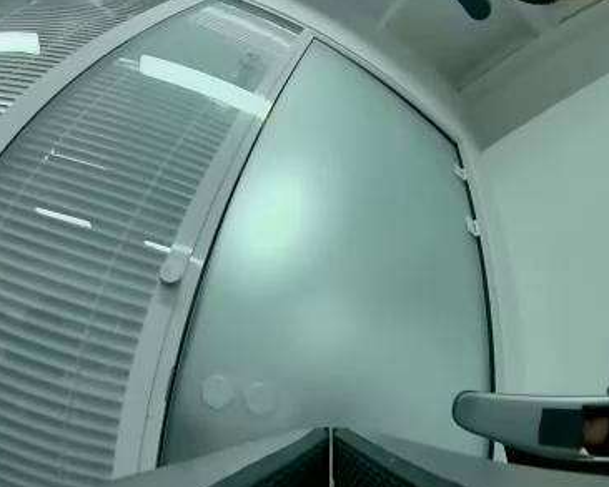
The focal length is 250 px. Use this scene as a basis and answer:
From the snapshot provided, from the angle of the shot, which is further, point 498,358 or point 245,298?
point 498,358

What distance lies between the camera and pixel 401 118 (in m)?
0.963

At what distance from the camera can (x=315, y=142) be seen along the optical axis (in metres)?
0.620

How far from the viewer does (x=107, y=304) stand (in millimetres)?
283

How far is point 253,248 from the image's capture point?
1.388ft

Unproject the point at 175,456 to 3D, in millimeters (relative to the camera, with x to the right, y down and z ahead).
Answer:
(-177, 260, 231)

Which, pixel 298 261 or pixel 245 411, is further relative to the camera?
pixel 298 261

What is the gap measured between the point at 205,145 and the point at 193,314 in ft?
1.027

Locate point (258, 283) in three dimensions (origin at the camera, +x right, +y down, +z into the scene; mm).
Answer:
(-74, 62, 398)

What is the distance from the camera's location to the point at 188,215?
0.386 m

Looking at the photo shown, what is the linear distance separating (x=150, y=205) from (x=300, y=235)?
0.256m

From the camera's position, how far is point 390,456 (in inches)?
2.44

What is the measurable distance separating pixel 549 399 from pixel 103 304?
428mm

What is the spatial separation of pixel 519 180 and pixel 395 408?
129.1cm

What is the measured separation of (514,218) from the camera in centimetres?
97.4

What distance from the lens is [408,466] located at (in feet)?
0.179

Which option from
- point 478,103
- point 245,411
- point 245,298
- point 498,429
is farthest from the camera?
point 478,103

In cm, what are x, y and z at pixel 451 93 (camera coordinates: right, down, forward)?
(108.8, -122.7, 172.3)

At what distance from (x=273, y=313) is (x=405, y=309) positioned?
0.995ft

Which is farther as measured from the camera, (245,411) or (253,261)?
(253,261)

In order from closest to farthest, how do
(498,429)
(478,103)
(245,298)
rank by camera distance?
(498,429) → (245,298) → (478,103)

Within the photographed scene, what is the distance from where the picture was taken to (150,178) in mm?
392

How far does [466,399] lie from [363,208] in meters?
0.525
